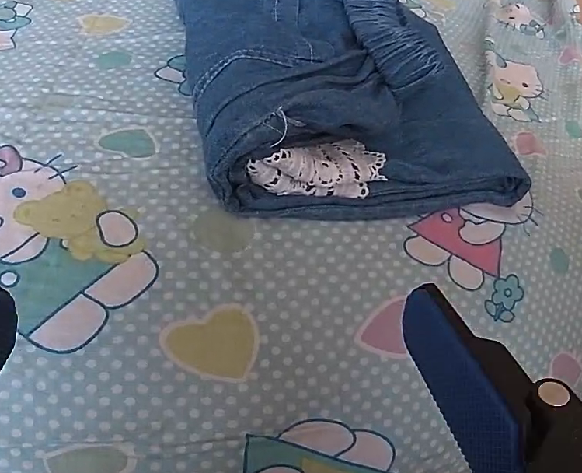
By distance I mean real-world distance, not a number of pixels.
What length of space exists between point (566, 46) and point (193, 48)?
446 millimetres

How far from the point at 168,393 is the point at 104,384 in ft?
0.077

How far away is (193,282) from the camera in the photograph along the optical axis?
0.629ft

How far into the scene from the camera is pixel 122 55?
0.267 meters

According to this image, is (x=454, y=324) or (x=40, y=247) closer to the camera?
(x=454, y=324)

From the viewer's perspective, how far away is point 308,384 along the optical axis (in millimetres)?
186

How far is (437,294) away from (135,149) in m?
0.169

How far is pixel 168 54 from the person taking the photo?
0.277 metres

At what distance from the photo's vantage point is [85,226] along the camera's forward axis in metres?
0.191

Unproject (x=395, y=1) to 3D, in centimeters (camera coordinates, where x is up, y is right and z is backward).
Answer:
(13.9, 6.8, -26.3)

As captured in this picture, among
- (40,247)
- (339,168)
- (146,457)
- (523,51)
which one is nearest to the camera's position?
(146,457)

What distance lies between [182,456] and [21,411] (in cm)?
6.1

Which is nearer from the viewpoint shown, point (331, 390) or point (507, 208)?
point (331, 390)

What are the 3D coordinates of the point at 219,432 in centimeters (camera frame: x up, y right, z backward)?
(-7.4, -2.4, -16.9)

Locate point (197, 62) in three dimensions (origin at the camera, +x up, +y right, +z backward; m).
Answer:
(0.084, -0.044, -0.217)

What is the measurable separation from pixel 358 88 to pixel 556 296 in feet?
0.527

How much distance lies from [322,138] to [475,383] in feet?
0.475

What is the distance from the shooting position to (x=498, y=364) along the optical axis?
0.086 metres

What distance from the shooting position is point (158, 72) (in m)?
0.265

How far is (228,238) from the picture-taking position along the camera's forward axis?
20.7 centimetres

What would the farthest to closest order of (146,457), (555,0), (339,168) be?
(555,0), (339,168), (146,457)

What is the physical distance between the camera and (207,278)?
194mm

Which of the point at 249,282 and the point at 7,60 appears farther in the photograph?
the point at 7,60
